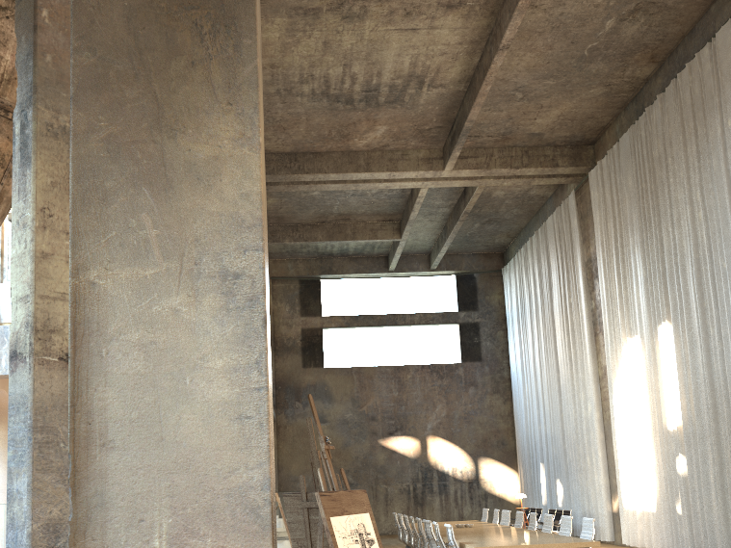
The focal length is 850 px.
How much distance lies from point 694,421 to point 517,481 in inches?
530

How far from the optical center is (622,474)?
18472mm

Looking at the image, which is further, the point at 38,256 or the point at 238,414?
the point at 38,256

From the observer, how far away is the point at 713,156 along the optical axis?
47.7ft

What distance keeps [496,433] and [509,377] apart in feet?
6.56

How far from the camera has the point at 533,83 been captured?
57.2 feet

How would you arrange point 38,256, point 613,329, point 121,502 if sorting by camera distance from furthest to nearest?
point 613,329
point 38,256
point 121,502

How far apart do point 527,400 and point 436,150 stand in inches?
369

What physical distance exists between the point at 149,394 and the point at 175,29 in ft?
7.11

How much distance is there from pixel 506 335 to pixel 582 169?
9.58 m

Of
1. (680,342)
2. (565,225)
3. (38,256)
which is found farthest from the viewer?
(565,225)

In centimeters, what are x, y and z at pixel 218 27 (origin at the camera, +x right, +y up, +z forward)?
(-87, 145, 514)

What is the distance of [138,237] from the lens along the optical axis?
15.7 feet

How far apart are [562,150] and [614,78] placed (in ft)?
10.9

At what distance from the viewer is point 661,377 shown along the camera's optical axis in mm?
16572

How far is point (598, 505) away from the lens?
19885mm

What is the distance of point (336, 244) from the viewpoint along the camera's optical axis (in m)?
27.5

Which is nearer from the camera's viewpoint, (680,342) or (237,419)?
(237,419)

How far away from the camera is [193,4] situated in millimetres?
5165

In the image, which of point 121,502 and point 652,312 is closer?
point 121,502

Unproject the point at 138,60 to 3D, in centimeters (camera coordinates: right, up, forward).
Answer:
(-133, 124, 505)

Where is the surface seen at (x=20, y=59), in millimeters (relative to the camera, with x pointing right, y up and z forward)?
(-2537, 1571, 6315)

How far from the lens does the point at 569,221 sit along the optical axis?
22.0 metres
